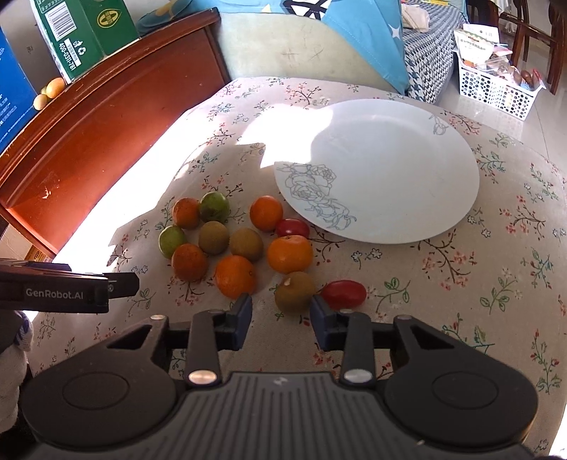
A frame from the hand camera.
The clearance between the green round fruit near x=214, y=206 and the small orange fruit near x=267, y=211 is 0.025 meters.
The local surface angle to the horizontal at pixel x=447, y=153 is 18°.
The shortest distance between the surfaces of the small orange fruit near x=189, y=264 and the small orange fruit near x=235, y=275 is 0.022 meters.
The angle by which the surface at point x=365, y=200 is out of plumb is 85°.
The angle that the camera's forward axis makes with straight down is 36°.
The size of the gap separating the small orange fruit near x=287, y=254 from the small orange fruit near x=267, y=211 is 0.025 meters.
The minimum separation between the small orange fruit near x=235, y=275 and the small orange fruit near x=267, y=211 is 0.035 meters.
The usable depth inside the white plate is 0.013 meters.
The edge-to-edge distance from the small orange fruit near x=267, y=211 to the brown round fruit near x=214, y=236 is 0.022 meters.
